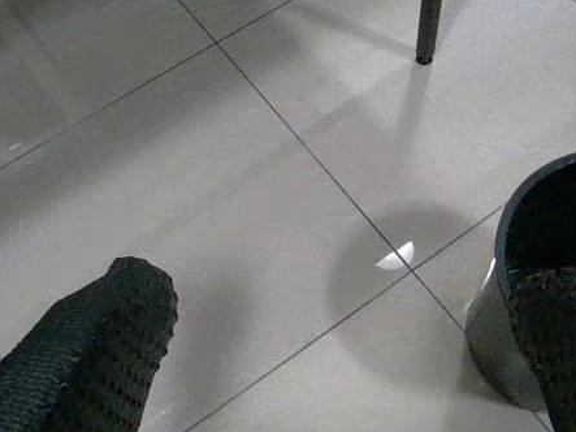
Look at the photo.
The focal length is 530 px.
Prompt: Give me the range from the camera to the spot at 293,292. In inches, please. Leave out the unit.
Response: 29.5

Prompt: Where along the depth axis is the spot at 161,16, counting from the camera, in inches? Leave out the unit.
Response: 40.0

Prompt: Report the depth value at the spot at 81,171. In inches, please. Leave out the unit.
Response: 35.2

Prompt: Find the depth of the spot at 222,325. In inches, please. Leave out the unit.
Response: 29.2

